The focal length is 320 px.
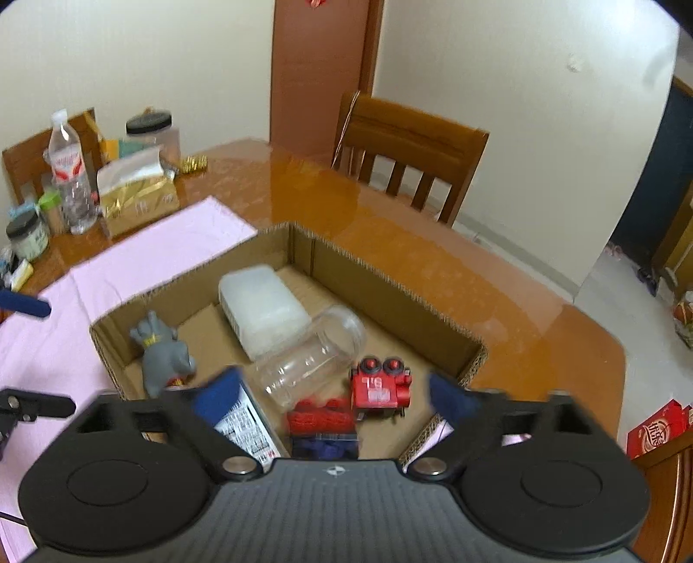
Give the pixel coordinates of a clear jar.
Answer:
(308, 355)

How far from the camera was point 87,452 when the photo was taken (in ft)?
0.157

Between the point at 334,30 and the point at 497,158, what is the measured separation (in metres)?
1.237

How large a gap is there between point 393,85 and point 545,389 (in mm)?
2125

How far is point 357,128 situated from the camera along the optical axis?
757 mm

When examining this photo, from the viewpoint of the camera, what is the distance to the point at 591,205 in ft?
4.390

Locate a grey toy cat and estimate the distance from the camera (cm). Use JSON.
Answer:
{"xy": [165, 355], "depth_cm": 24.0}

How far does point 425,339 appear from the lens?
30.4 cm

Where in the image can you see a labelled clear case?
(247,425)

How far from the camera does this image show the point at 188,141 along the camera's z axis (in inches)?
47.36

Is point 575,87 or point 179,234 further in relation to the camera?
point 575,87

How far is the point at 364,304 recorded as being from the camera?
13.47 inches

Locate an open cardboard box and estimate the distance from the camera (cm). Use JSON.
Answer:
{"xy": [390, 299], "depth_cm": 31.2}

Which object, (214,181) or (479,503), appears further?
(214,181)

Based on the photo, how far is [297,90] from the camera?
1532 millimetres

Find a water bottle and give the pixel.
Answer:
(69, 173)

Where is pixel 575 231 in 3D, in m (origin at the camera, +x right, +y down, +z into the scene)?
(1.403, -0.383, 1.489)

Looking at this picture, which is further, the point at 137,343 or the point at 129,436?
the point at 137,343

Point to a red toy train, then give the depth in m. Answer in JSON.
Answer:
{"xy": [379, 388], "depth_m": 0.255}

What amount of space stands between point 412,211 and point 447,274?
16.6 cm

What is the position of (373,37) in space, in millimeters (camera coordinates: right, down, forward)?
(234, -1670, 1563)

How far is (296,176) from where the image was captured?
59.9cm

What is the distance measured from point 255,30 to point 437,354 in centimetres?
155.3
